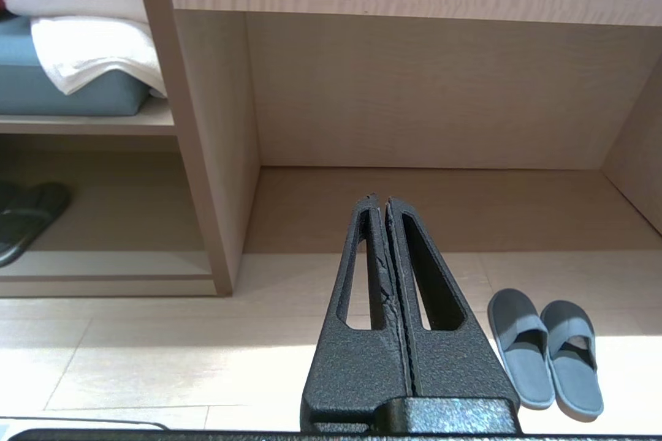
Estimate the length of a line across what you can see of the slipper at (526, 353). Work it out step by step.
Physical size: about 26.2 cm
Endpoints: (505, 288), (544, 408)
Size in pixels = sqrt((544 - 505)^2 + (408 - 288)^2) = 126 px
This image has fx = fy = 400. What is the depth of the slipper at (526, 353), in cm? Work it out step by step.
Distance from the camera = focal length * physical size / size in pixels = 400 * 26.2 / 126 = 83.2 cm
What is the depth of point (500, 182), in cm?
129.7
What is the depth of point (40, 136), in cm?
114.9
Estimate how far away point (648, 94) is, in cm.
115.9
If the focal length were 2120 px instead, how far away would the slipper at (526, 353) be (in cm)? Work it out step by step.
Distance from the camera = focal length * physical size / size in pixels = 2120 * 26.2 / 126 = 440.8 cm
